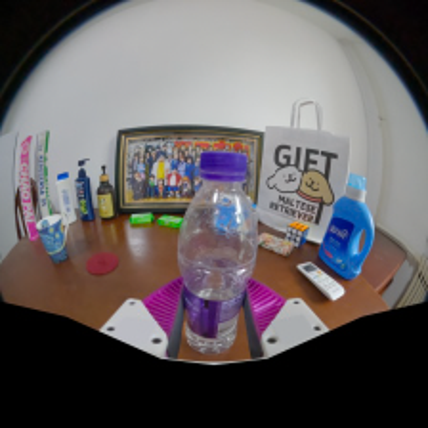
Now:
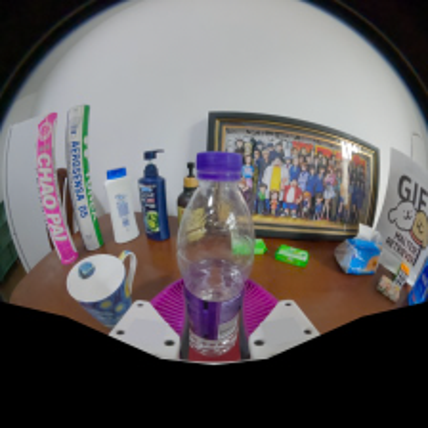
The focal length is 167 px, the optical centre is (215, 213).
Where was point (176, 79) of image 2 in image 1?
[103, 105]
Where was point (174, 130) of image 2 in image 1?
[99, 144]
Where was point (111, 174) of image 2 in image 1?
[60, 177]
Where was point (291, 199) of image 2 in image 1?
[173, 183]
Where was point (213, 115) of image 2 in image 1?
[120, 132]
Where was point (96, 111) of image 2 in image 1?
[52, 131]
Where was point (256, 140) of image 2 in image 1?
[148, 145]
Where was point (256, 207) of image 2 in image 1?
[150, 192]
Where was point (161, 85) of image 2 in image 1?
[94, 110]
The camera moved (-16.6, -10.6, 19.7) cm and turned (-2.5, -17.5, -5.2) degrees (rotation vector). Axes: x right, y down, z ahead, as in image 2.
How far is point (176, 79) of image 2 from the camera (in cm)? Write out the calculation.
Match in image 1: (103, 105)
Lens distortion: too large to triangulate
Depth ≈ 41.5 cm
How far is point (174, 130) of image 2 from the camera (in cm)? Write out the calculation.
Match in image 1: (99, 144)
Lens distortion: too large to triangulate
Depth ≈ 48.8 cm
